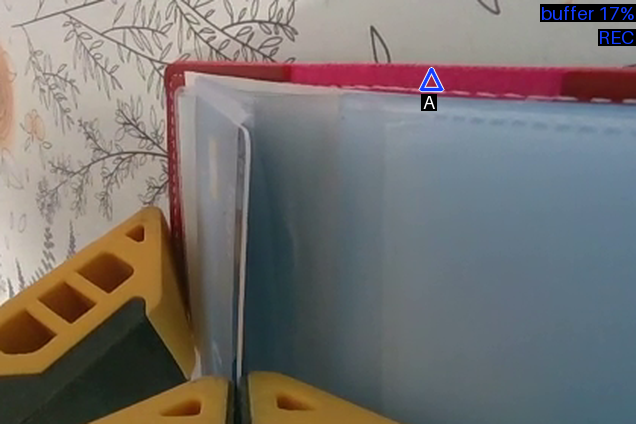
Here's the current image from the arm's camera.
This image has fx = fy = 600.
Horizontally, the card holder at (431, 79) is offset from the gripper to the right.
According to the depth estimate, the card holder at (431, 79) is 9.0 centimeters from the camera.
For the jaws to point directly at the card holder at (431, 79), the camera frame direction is up.
